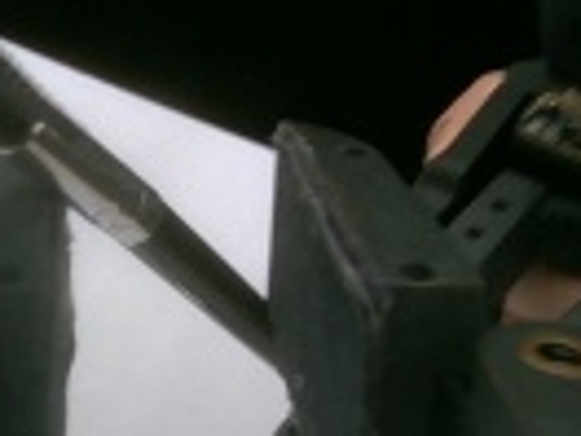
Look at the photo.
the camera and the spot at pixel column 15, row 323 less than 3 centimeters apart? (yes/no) No
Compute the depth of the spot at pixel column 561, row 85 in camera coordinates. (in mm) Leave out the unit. 220
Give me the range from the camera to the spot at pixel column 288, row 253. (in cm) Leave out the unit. 10.8
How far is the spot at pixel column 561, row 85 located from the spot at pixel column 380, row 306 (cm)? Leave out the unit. 15.3
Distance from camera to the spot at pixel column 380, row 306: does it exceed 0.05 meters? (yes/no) Yes
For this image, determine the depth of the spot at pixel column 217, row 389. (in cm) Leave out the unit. 35.0
